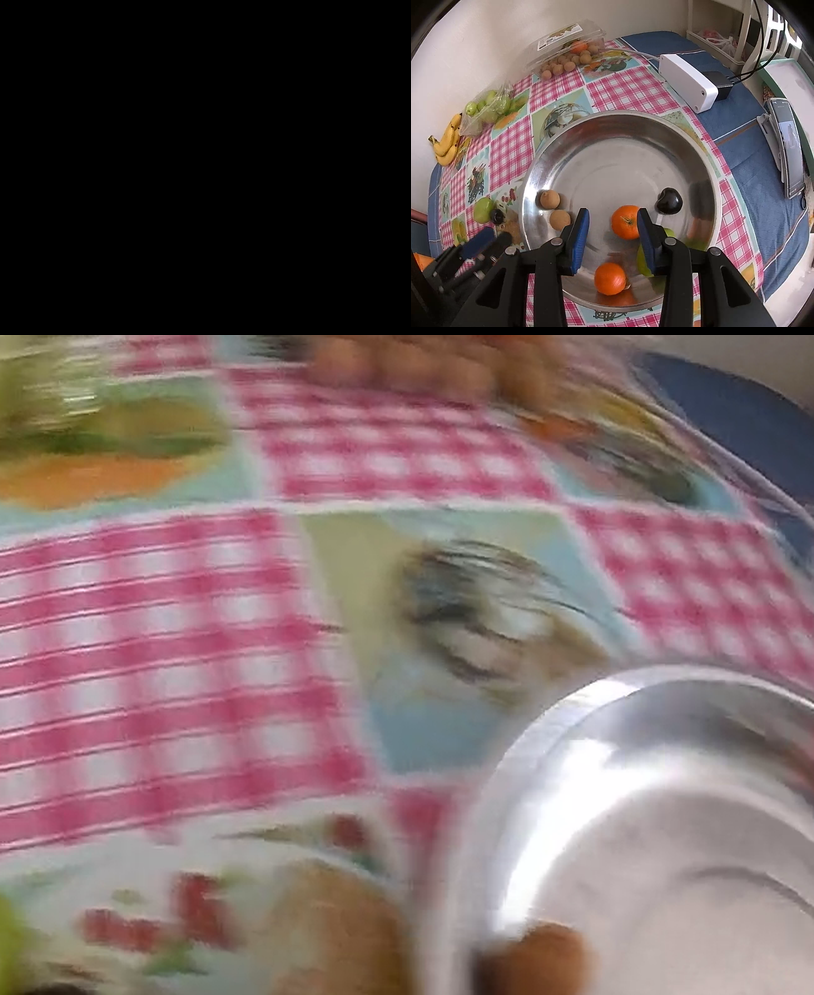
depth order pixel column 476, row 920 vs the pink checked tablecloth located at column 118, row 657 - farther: The pink checked tablecloth located at column 118, row 657.
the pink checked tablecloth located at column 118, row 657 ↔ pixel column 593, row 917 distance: 164 mm.
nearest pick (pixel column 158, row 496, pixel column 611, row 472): Pixel column 158, row 496.
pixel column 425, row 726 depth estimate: 240 mm.
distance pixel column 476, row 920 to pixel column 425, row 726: 76 mm.
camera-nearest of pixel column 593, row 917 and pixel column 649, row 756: Pixel column 593, row 917.
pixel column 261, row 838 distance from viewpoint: 202 mm.
